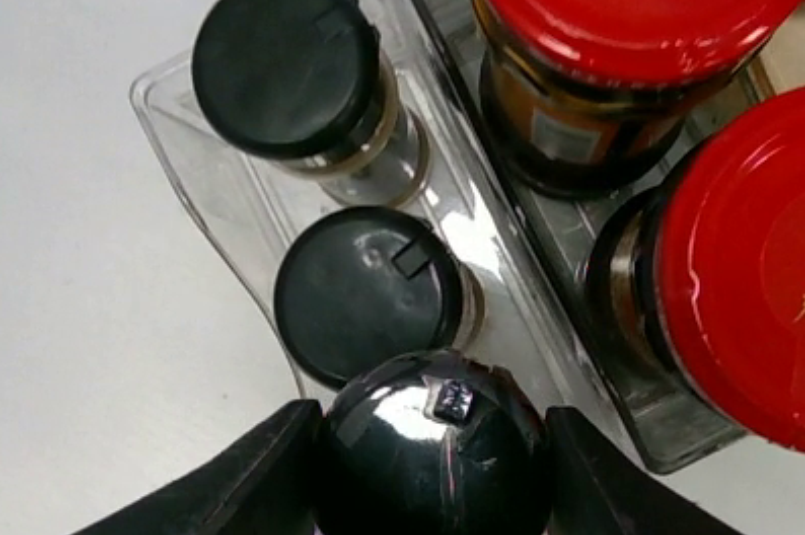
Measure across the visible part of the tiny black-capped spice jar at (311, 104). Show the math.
Physical size: about 3.7 cm
Opposite edges: (279, 165), (360, 13)
Apparent size = sqrt((360 - 279)^2 + (165 - 13)^2) = 172 px
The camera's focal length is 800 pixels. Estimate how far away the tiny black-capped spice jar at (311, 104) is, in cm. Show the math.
Depth = focal length * physical size / apparent size = 800 * 3.7 / 172 = 17.2 cm
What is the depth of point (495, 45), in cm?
16.1
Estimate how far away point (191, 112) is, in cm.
27.9
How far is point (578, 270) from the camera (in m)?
0.27
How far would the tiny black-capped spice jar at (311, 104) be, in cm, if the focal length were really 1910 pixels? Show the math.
Depth = focal length * physical size / apparent size = 1910 * 3.7 / 172 = 41.1 cm
